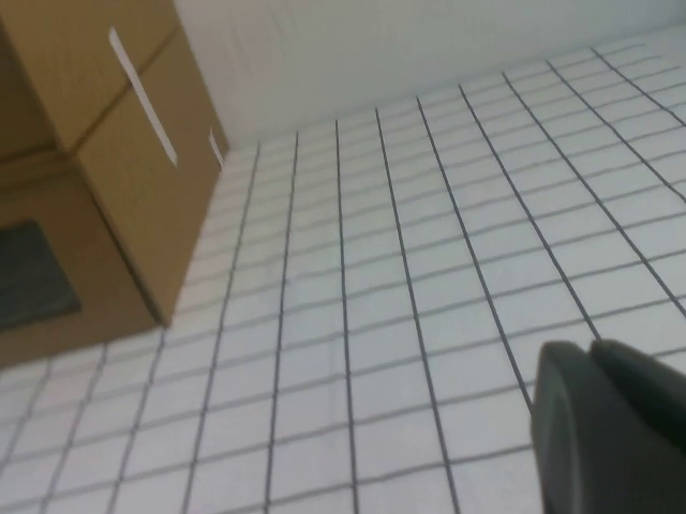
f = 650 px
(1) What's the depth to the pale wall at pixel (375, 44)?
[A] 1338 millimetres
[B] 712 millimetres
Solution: [B] 712 millimetres
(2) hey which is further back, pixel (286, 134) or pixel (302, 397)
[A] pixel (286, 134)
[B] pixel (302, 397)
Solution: [A] pixel (286, 134)
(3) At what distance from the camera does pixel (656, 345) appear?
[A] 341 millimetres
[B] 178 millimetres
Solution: [A] 341 millimetres
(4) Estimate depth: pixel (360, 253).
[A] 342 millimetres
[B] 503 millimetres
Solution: [B] 503 millimetres
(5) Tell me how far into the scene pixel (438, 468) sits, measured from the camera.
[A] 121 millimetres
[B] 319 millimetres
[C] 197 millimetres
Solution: [B] 319 millimetres
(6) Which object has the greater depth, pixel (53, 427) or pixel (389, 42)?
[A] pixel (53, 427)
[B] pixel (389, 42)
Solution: [B] pixel (389, 42)
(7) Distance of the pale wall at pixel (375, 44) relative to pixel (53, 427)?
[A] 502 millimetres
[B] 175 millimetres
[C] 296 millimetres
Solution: [A] 502 millimetres
